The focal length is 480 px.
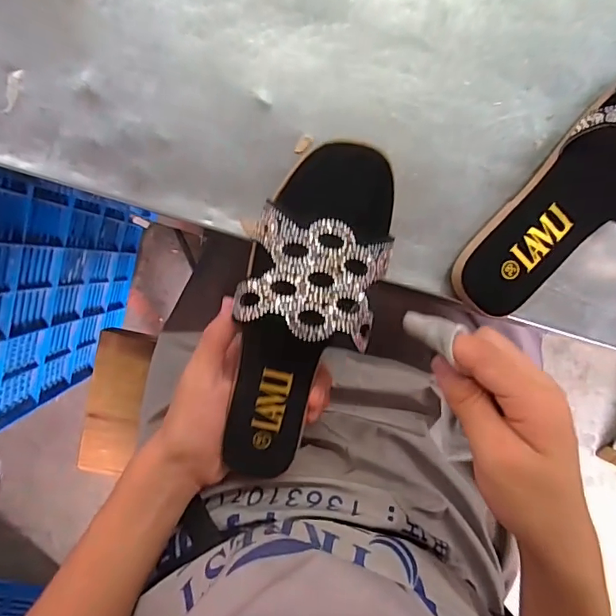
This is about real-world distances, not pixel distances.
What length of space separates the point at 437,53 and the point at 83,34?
234 millimetres

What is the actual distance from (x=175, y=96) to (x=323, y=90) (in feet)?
0.32

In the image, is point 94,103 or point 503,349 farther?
point 94,103

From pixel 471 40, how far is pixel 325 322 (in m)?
0.22

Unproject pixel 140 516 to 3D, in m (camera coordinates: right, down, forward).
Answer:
(-0.115, 0.144, 0.330)

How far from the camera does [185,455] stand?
1.077 ft

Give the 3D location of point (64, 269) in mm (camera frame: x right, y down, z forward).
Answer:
(-362, -57, 714)

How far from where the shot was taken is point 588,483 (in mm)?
1191

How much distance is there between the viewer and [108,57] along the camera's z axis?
0.31 meters

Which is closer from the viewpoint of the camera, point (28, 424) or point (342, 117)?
point (342, 117)

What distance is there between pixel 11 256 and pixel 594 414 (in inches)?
49.80

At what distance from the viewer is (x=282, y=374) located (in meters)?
0.34

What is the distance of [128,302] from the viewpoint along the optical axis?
42.30 inches

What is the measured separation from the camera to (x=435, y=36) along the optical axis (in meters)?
0.32

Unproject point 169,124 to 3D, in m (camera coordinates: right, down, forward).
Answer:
(-0.092, -0.122, 0.320)

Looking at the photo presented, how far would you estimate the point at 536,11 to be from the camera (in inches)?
12.62

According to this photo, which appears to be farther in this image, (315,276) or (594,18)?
(594,18)

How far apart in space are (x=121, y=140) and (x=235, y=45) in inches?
3.88

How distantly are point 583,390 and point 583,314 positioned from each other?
3.161 ft

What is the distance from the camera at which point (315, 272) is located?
0.928 ft

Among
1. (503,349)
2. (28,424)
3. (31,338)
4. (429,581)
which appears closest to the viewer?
(503,349)

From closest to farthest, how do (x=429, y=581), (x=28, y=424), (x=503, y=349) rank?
(x=503, y=349) < (x=429, y=581) < (x=28, y=424)

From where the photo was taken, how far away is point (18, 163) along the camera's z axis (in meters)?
0.32
